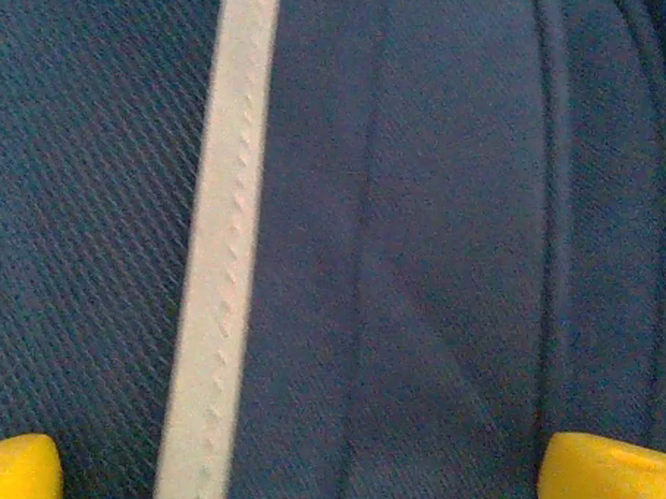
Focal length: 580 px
Please tell me the depth of point [351, 396] as seen from the camera. (in centimeters)
9.9 cm
What's the distance to point [461, 325] from the camera position? (in centimeters)
10.4 cm
What depth does the camera see point [179, 41] at? (in centimeters)
10.2 cm
please estimate depth for point [415, 408]
(in centimeters)
10.2 cm
Is point [333, 357] less than 7 cm out from the lens? (Y/N)
N
Please estimate how far point [96, 197] lies from point [427, 432]. (in centimeters)
7.0 cm
